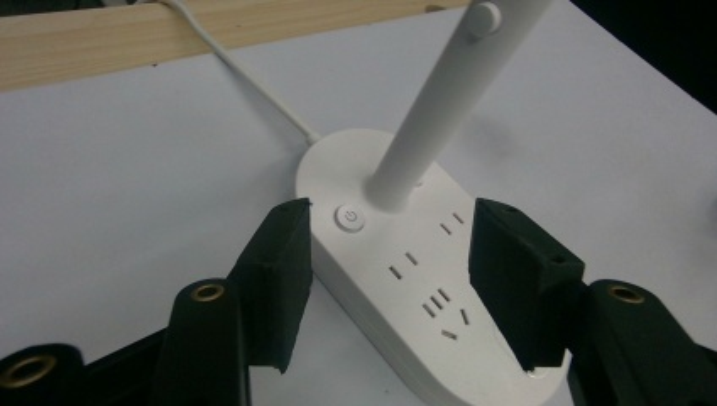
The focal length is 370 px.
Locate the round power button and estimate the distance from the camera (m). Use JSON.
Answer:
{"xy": [350, 219], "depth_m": 0.188}

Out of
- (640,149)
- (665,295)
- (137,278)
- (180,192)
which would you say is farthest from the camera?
(640,149)

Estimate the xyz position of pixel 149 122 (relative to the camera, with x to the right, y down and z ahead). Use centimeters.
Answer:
(-12.7, -4.9, 22.1)

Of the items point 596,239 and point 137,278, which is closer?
point 137,278

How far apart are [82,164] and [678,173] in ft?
1.694

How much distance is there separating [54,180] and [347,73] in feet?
0.687

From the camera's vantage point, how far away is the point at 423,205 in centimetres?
21.0

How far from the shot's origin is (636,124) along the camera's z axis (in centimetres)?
40.6

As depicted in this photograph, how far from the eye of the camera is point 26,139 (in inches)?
7.64

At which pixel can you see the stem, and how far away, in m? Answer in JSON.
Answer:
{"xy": [440, 102], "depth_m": 0.141}

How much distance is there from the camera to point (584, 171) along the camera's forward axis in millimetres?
331

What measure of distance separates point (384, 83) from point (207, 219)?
0.188 metres

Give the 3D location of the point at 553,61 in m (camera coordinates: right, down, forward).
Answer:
(0.228, -0.165, 0.426)

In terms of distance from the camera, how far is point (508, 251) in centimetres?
8.4

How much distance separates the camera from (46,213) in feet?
0.584

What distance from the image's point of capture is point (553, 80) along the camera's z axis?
0.403 metres

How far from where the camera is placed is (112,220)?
0.608 feet

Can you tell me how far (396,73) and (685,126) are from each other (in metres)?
0.381

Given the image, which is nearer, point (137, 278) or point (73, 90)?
point (137, 278)

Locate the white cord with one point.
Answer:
[254,85]
